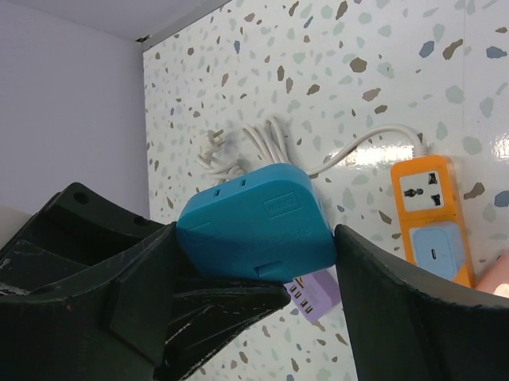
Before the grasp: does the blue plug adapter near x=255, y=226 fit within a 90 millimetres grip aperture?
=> yes
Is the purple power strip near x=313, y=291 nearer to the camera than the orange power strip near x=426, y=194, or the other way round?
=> the orange power strip
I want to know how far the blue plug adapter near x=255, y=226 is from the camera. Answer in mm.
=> around 134 millimetres
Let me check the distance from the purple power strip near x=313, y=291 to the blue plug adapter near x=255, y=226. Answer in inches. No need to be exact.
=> around 11 inches
